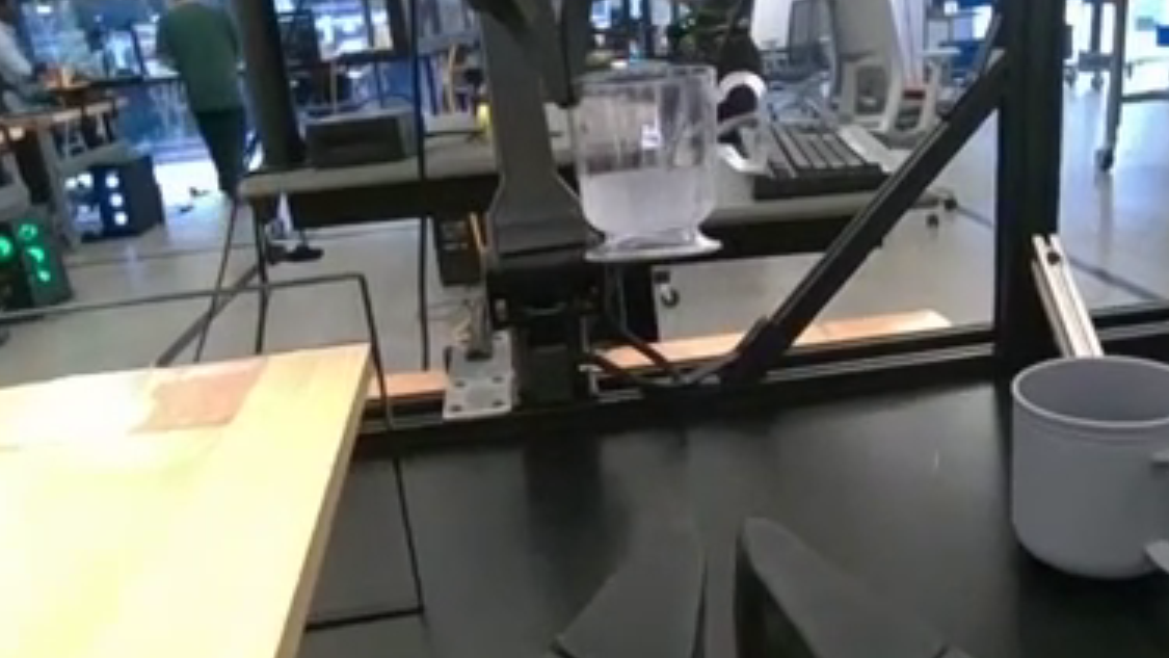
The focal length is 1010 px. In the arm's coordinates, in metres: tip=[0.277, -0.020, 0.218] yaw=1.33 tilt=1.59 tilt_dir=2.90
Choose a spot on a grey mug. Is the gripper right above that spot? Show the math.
Grey mug: pixel (1114, 463)
Where the gripper would land: below the image
Error right in the image ≈ 0.200 m
Error up in the image ≈ 0.327 m
Image right, in the arm's axes = (cos(yaw), sin(yaw)) = (cos(1.33), sin(1.33)) = (0.238, 0.971)
Image up, in the arm's axes = (-sin(yaw), cos(yaw)) = (-0.971, 0.238)
Move = error right * image right + error up * image up = 0.200 * (0.238, 0.971) + 0.327 * (-0.971, 0.238) = (-0.270, 0.272) m
New position = tip + move = (0.277, -0.020) + (-0.270, 0.272) = (0.007, 0.252) m
Length of the move = sqrt((-0.270)^2 + 0.272^2) = 0.383 m
Lined up (within 0.02 m)? 0.383 >= 0.02, so no
